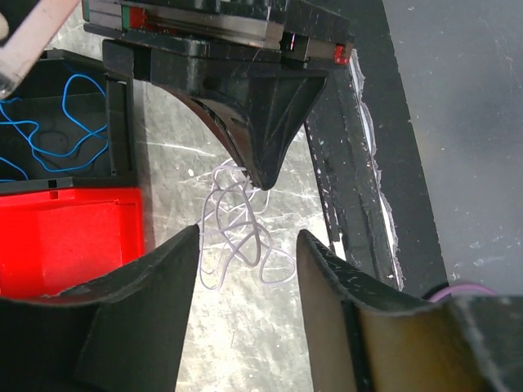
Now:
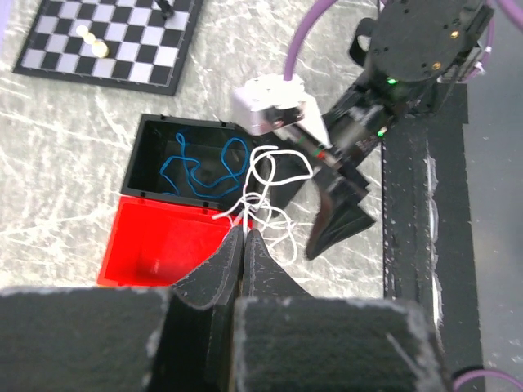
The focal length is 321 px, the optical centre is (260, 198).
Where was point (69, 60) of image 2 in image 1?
out of view
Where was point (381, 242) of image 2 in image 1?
[312, 172]
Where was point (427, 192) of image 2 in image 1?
[355, 94]
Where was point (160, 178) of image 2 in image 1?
out of view
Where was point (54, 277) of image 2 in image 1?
out of view
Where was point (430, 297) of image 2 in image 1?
[381, 223]
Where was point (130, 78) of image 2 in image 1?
out of view
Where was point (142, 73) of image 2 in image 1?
out of view
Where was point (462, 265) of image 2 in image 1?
[410, 175]
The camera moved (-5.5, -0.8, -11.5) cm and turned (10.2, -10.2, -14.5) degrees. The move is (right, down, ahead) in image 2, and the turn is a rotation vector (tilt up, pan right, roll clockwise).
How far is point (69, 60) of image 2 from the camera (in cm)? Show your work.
In image 1: out of view, so can't triangulate
Depth ≈ 56.0 cm
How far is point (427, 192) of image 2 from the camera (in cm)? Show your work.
In image 1: (355, 94)
Lens distortion: small
Corrected for the turn = (355, 94) rotated by (-10.2, 10.2, 14.5) degrees = (434, 183)
Shift in y = 183 - 192 = -9 px, too small to triangulate
Depth ≈ 45.7 cm
